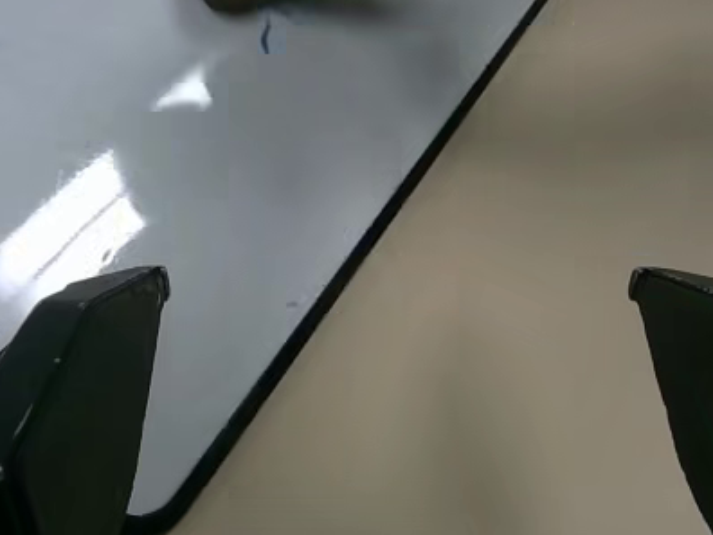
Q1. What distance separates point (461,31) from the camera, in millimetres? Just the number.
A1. 261

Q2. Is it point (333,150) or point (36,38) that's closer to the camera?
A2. point (36,38)

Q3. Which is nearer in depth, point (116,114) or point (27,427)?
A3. point (27,427)

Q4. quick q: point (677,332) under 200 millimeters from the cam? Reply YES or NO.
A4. YES.

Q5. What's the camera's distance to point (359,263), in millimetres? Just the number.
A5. 198

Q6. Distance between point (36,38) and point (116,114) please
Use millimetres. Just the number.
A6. 27

